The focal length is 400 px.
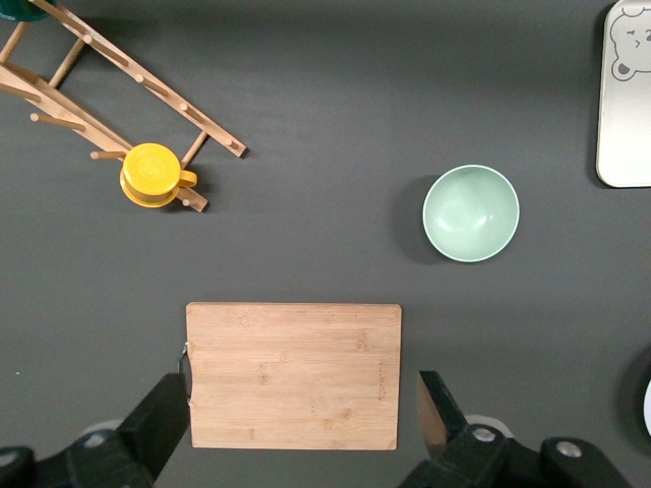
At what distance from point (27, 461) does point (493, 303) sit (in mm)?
620

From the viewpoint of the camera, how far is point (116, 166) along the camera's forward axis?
593mm

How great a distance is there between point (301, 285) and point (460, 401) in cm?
32.0

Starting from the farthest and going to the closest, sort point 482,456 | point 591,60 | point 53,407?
point 53,407
point 591,60
point 482,456

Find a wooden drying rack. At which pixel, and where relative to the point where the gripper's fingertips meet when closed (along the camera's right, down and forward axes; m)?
[94,128], offset (-0.305, -0.224, 0.362)

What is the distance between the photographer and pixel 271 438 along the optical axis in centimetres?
63.1

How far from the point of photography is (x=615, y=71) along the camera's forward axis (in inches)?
22.54

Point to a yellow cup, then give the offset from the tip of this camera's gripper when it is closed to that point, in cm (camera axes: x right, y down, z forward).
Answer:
(152, 175), offset (-20.9, -15.3, 32.5)

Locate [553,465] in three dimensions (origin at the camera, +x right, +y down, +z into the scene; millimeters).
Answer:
(53, 51, 92)

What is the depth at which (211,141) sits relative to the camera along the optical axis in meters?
0.588

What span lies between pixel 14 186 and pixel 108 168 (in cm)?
14.8

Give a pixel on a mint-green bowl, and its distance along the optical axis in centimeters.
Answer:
(470, 214), 58.8 centimeters

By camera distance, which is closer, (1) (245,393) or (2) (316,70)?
(2) (316,70)

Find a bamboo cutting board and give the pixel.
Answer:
(294, 374)

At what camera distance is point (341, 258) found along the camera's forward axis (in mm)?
610

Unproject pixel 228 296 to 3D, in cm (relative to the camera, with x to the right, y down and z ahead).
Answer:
(-15.7, 7.5, 61.7)

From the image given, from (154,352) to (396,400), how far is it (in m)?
0.393

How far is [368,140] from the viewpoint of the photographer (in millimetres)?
588

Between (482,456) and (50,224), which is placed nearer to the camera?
(482,456)

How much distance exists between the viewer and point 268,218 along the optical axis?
60.2 cm

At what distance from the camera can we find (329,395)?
621 millimetres
